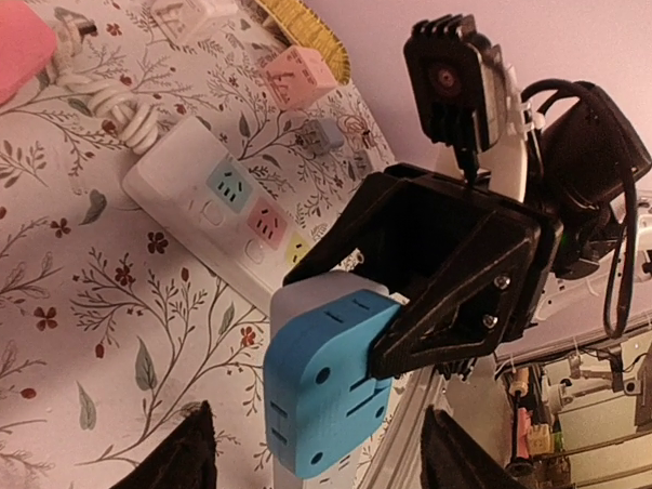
### Tell me the distance from the viewpoint to the spot at pixel column 466, row 159.
159 mm.

### Work out how far the spot at pixel column 610, row 351 is from the camera's viewpoint.
643 mm.

### What depth does the camera see the spot at pixel column 484, row 142 at?
137 mm.

### What's the distance to the spot at pixel column 371, row 153 from the camera position?
592 mm.

### Straight-line distance, the spot at pixel column 16, row 122 to the spot at pixel column 72, row 316?
128 mm.

### More than 100 mm between the camera and the spot at pixel column 16, row 122? Return a boolean.
True

